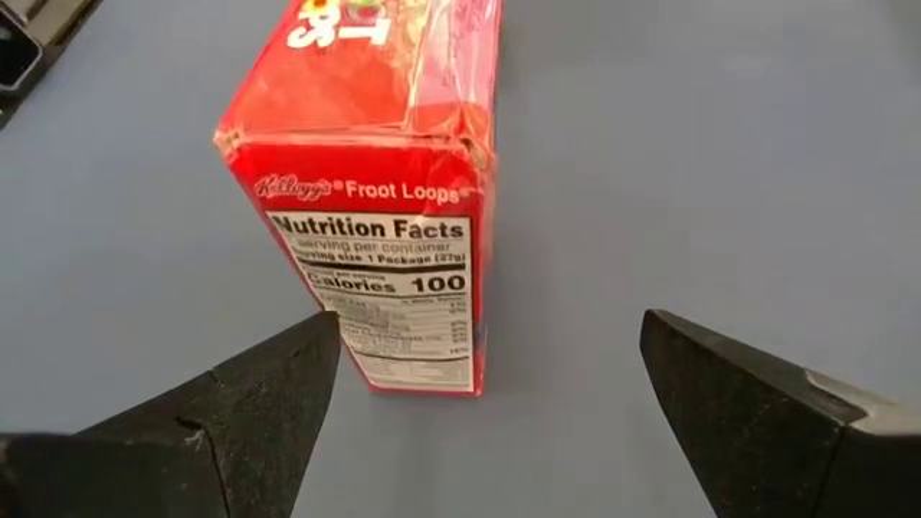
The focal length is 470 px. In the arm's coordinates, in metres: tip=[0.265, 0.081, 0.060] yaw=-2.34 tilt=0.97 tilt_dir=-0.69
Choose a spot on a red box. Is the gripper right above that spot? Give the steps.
Red box: at (382, 187)
Going straight down, the gripper lands at: (508, 422)
Gap right in the image ≈ -0.018 m
Gap up in the image ≈ 0.007 m
Image right, in the arm's axes = (cos(yaw), sin(yaw)) = (cos(-2.34), sin(-2.34)) = (-0.696, -0.718)
Image up, in the arm's axes = (-sin(yaw), cos(yaw)) = (0.718, -0.696)
Move = gap right · image right + gap up · image up = -0.018 · (-0.696, -0.718) + 0.007 · (0.718, -0.696) = (0.018, 0.008) m
Target = tip + move = (0.265, 0.081) + (0.018, 0.008) = (0.283, 0.089) m
Distance to move = √(0.018² + 0.008²) = 0.01970 m
Lined up (within 0.02 m)? 0.01970 < 0.02, so yes
